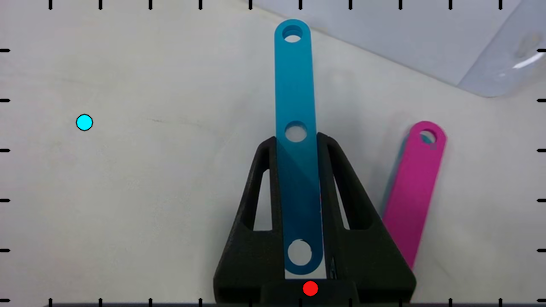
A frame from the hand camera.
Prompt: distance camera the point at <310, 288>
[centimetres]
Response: Around 7 centimetres.

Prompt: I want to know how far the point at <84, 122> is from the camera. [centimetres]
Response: I'd say 16 centimetres.

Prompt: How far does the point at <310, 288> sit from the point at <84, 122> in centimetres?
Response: My estimate is 16 centimetres.

